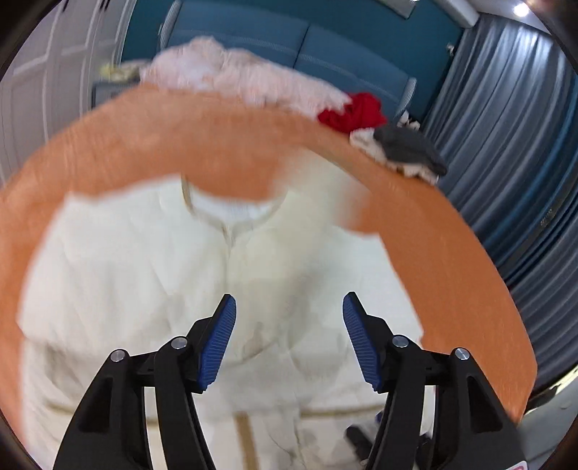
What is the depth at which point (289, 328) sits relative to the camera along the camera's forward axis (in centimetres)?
22.3

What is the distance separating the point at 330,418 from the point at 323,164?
23.42 inches

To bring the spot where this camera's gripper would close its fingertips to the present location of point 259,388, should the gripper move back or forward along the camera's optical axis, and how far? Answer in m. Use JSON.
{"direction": "forward", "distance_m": 0.040}

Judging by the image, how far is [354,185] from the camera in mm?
584

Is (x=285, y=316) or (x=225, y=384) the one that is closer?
(x=225, y=384)

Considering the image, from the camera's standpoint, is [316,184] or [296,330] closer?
[296,330]

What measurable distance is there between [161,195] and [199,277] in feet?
0.457

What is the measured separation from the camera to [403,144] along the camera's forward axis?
31.86 inches

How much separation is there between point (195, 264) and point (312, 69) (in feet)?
5.006

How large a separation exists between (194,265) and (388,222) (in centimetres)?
45.0

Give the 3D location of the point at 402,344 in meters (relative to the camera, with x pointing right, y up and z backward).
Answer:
(0.041, -0.037, -0.069)

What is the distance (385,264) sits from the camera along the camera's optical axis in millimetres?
339

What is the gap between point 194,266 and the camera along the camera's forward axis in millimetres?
232

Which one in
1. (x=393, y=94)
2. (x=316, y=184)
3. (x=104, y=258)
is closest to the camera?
(x=104, y=258)

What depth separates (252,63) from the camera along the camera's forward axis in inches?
35.34

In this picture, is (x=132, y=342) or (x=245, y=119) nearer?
(x=132, y=342)

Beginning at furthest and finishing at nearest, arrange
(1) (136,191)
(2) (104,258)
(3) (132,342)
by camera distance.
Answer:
(1) (136,191) → (2) (104,258) → (3) (132,342)

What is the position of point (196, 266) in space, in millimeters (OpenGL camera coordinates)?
(-105, -26, -233)

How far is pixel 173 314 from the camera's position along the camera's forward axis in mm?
187

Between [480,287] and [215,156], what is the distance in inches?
32.19

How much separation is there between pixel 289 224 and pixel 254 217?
5.3 centimetres

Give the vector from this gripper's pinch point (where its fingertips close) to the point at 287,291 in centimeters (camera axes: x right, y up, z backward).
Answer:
(-0.3, -2.0, -12.4)

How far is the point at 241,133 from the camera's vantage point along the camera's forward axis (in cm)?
57.7

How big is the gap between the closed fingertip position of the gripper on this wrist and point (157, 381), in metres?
0.090

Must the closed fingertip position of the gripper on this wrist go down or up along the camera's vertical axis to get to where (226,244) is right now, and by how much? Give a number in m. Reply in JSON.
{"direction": "up", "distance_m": 0.033}

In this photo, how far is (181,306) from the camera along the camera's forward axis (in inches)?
7.73

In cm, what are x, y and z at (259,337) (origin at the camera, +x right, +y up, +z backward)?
(-3.1, -9.3, -20.6)
